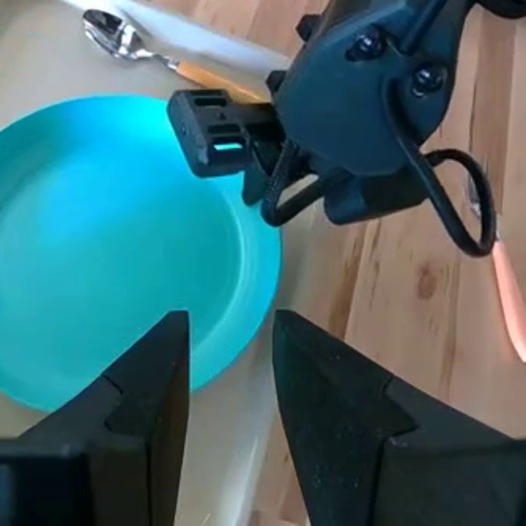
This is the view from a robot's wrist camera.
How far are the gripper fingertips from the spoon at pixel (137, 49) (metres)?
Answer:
Distance is 0.424 m.
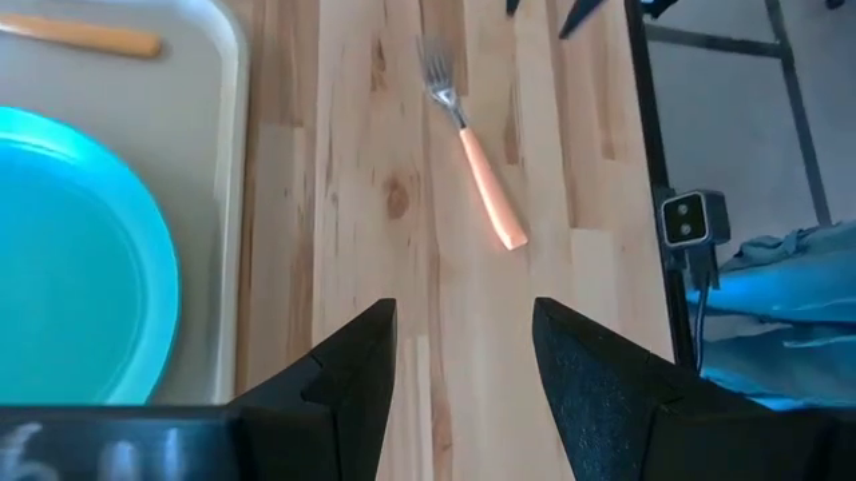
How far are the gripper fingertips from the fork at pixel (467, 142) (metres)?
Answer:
Distance is 0.287 m.
